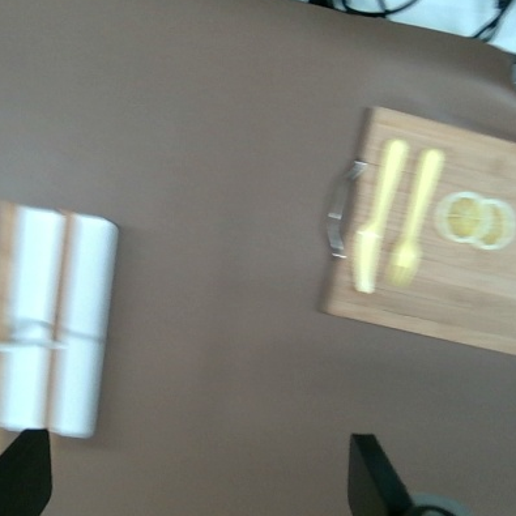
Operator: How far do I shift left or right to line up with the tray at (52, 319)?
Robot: From here, 0.153 m to the left.
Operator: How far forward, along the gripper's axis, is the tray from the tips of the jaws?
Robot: 0.293 m forward.
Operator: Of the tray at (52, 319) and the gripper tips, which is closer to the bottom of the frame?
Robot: The gripper tips are nearer the bottom of the frame than the tray at (52, 319).
